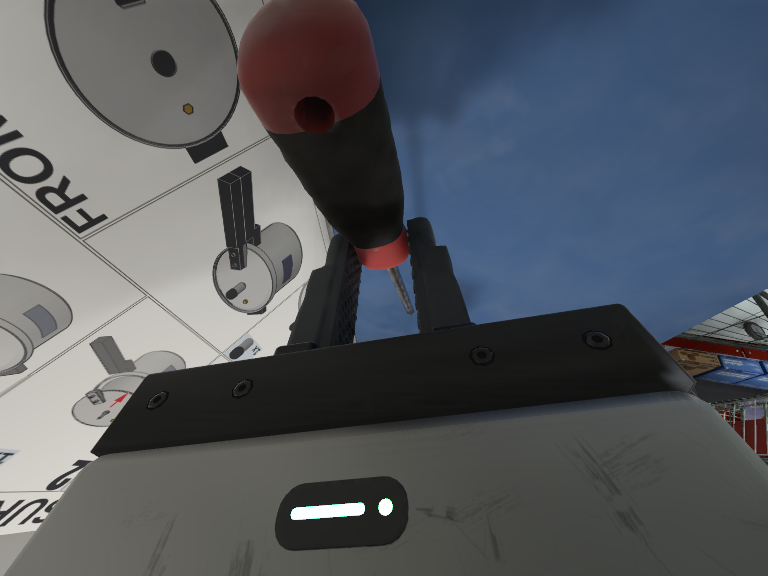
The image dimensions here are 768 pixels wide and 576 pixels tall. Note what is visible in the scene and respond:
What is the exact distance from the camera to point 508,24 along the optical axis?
0.456ft

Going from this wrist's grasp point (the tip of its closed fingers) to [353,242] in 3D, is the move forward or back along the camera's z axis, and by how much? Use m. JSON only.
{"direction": "back", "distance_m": 0.028}

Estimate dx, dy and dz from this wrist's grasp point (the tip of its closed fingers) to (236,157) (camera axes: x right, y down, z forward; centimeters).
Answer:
(-8.7, -5.5, 3.0)

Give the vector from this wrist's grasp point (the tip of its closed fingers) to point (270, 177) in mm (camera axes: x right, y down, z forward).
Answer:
(-76, -53, 56)

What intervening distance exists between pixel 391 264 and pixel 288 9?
9.4 centimetres

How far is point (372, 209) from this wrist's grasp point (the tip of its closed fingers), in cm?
5.1

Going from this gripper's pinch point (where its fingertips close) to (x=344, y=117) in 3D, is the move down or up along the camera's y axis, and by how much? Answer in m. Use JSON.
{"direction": "up", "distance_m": 0.017}

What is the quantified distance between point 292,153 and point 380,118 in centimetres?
2.4

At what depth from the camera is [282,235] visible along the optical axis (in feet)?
0.81

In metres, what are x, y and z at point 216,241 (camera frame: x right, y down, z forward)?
(-0.111, -0.031, 0.202)

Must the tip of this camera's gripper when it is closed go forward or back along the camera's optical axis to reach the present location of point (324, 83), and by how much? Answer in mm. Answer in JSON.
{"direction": "back", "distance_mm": 88}

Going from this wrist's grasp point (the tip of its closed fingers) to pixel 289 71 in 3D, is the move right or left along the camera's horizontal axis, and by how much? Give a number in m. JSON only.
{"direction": "left", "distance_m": 0.018}

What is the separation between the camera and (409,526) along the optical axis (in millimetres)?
40

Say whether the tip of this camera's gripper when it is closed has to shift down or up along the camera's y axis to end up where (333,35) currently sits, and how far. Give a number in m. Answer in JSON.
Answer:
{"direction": "up", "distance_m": 0.027}

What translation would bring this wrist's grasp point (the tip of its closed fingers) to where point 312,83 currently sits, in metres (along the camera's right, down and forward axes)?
(-0.014, -0.020, -0.088)

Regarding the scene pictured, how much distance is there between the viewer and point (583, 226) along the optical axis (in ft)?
0.74

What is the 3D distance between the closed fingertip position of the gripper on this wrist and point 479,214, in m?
0.12

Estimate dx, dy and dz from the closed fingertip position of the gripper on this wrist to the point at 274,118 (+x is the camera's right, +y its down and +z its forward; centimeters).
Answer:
(-2.4, -1.6, -8.2)

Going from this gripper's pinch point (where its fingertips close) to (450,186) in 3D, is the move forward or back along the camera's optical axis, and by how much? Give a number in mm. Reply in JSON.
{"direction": "forward", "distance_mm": 65}
